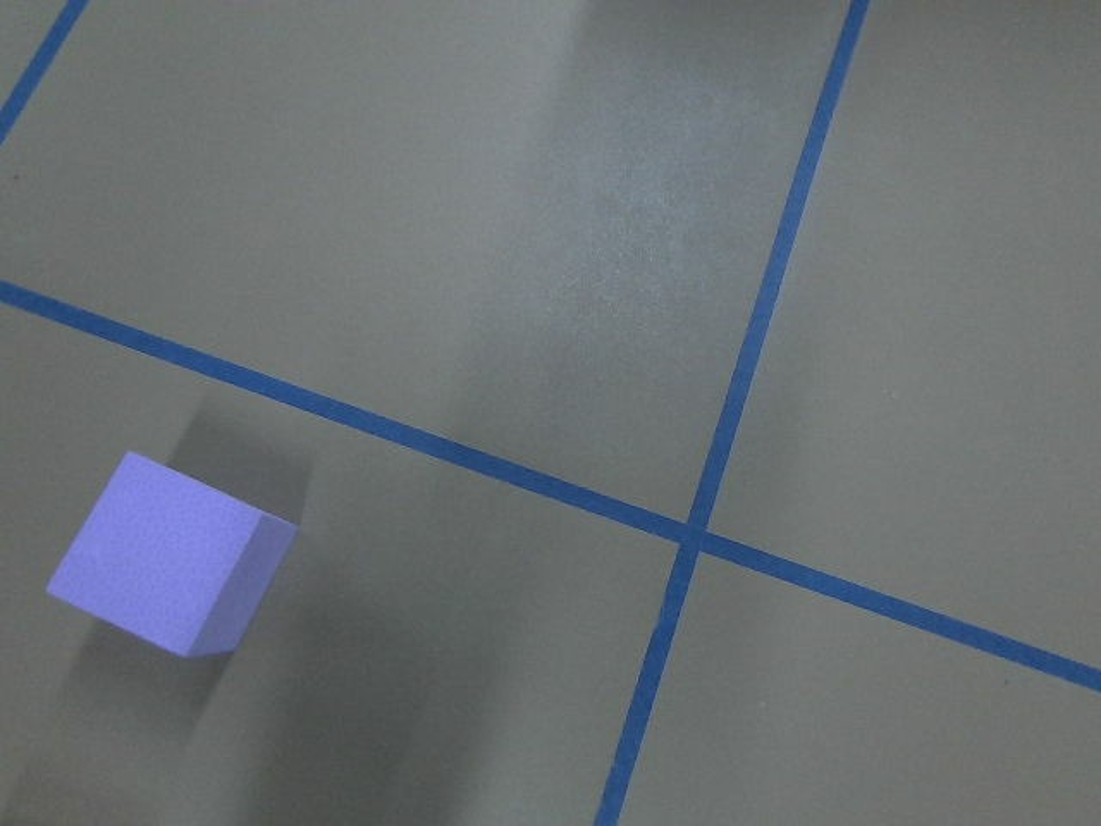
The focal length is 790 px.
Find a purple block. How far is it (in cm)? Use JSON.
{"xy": [174, 560], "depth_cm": 31.0}
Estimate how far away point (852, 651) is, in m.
0.382
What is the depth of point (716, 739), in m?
0.368
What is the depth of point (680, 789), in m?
0.362
